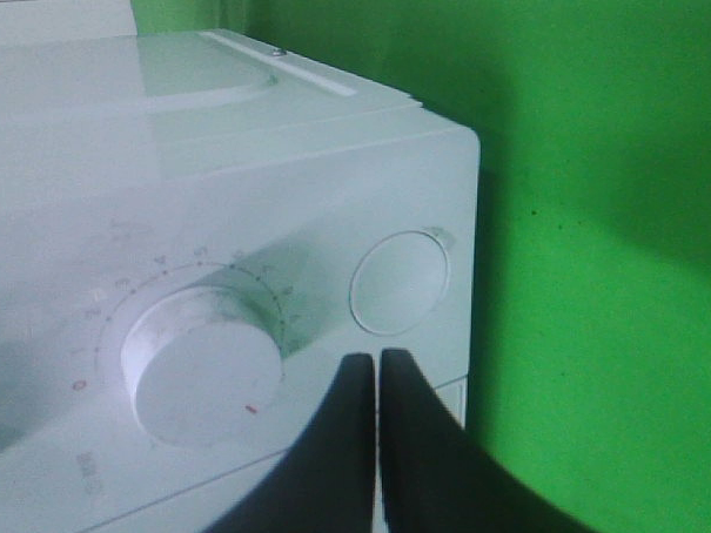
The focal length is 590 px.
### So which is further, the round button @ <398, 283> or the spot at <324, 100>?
The spot at <324, 100>.

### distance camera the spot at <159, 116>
Around 180 millimeters.

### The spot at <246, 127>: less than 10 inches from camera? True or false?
true

